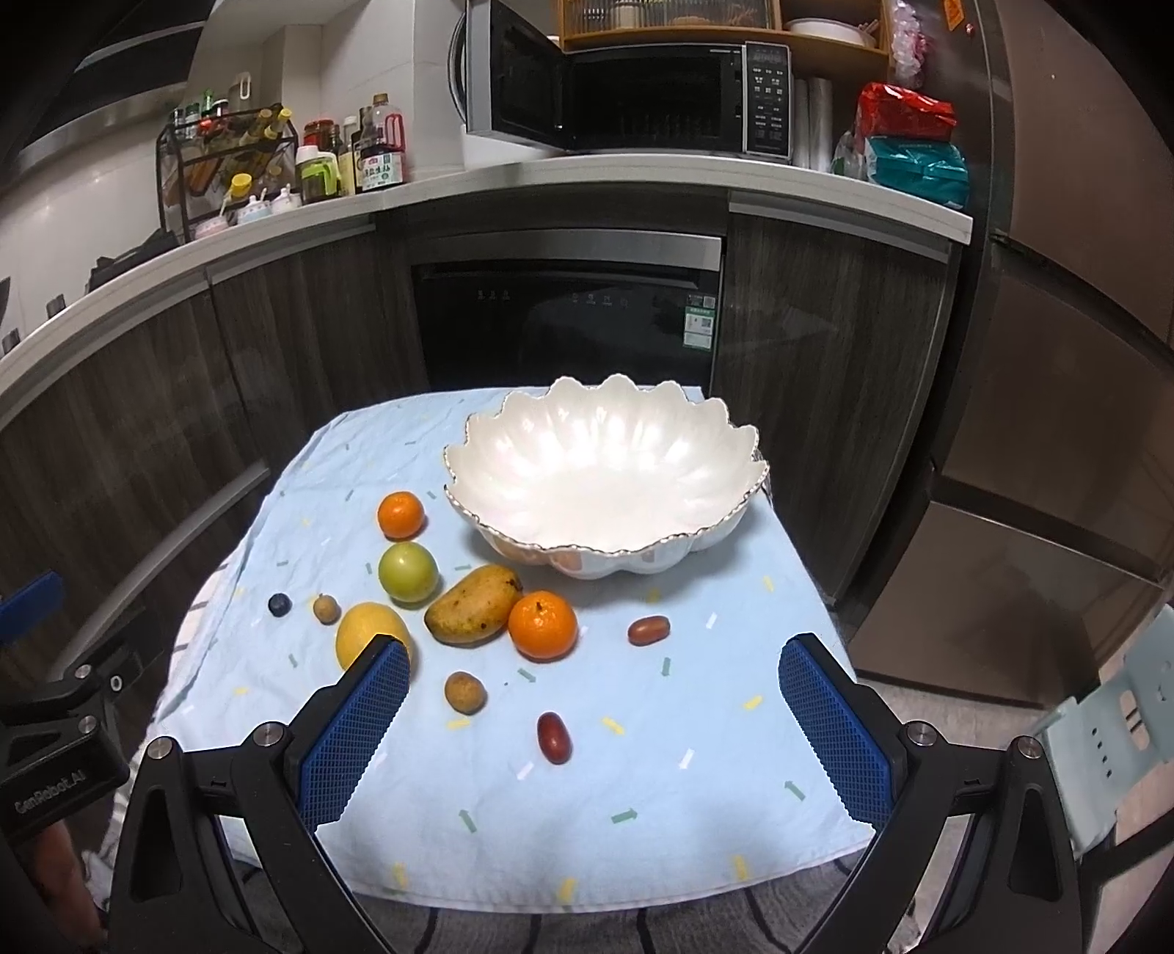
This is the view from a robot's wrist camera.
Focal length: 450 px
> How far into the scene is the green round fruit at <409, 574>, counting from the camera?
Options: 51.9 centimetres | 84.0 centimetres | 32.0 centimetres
32.0 centimetres
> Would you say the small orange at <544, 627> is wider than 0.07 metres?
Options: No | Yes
No
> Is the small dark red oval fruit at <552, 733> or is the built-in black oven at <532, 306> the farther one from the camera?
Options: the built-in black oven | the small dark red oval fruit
the built-in black oven
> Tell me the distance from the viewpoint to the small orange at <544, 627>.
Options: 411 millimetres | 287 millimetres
287 millimetres
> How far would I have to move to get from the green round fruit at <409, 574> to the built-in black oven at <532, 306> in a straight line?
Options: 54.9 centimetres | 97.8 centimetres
54.9 centimetres
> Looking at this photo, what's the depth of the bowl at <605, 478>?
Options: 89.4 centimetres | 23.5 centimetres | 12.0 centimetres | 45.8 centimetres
45.8 centimetres
